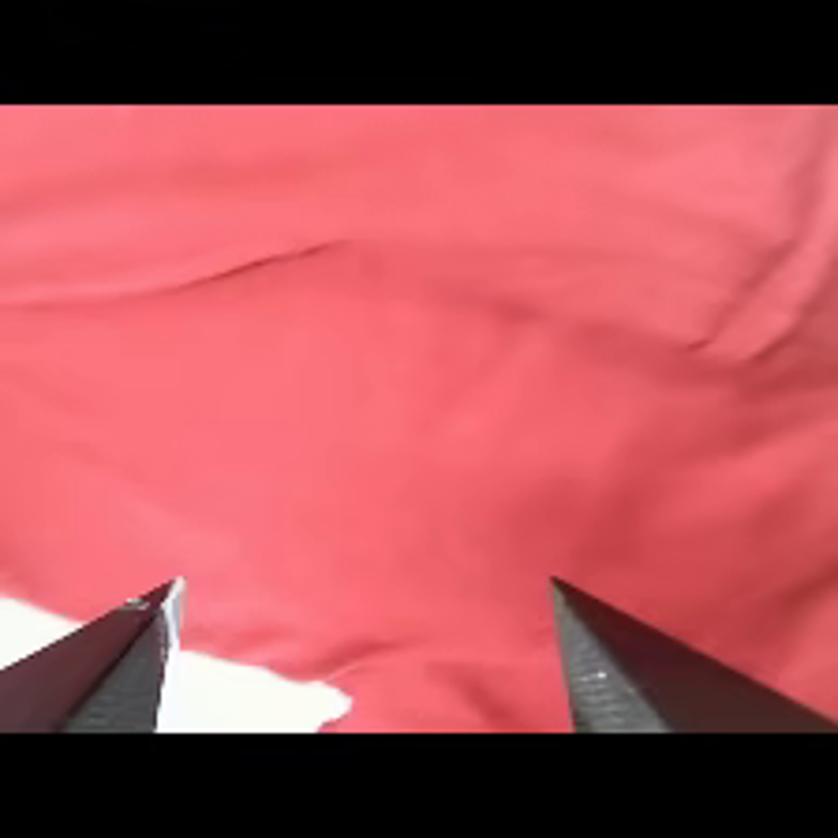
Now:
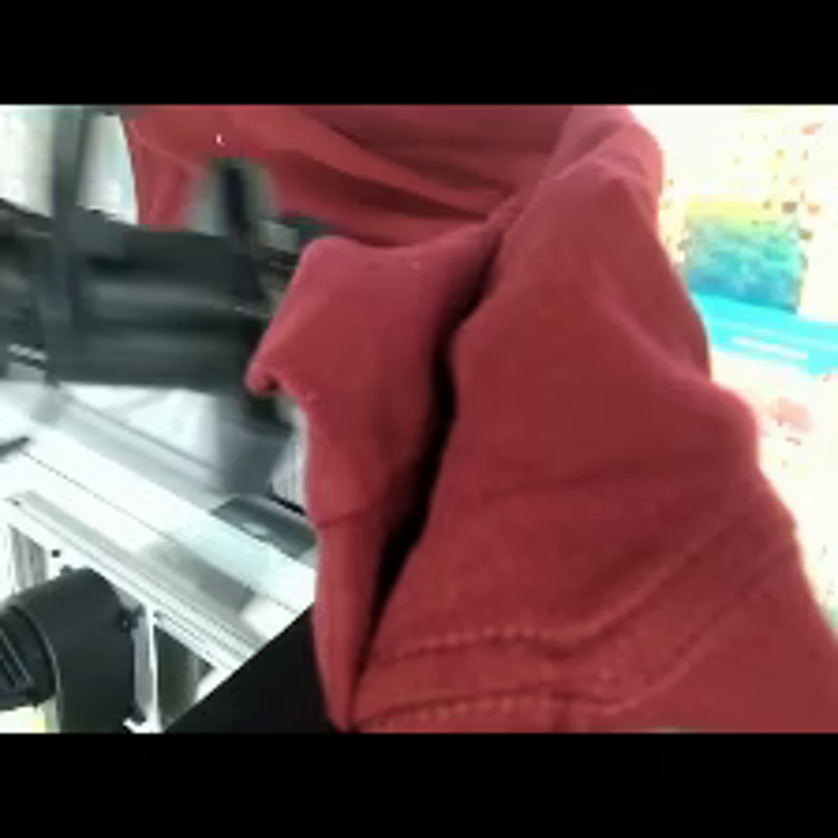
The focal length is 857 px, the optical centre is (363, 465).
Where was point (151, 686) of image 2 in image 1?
out of view
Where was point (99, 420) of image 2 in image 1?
out of view
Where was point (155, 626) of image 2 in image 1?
out of view
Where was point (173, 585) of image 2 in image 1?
out of view
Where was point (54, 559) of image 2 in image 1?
out of view
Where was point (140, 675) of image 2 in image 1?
out of view
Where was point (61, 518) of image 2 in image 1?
out of view
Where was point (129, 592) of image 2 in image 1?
out of view
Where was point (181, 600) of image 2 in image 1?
out of view
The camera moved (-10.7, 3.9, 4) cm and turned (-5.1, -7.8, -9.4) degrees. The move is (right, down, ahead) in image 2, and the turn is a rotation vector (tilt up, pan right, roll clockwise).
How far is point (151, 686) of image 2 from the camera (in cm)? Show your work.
Same point in image 1: out of view, so can't triangulate
Depth ≈ 73.9 cm
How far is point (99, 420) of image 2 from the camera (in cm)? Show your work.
Same point in image 1: out of view, so can't triangulate
Depth ≈ 77.4 cm
